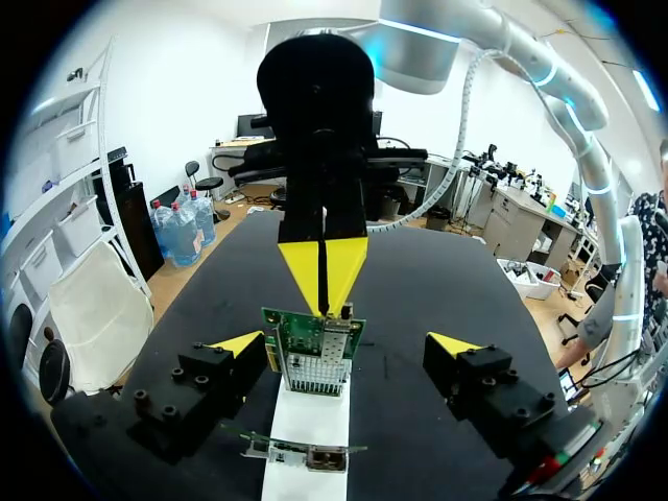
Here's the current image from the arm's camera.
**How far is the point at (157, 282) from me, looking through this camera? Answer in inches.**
48.3 in or so.

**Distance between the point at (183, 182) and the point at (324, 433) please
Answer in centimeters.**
255.5 cm

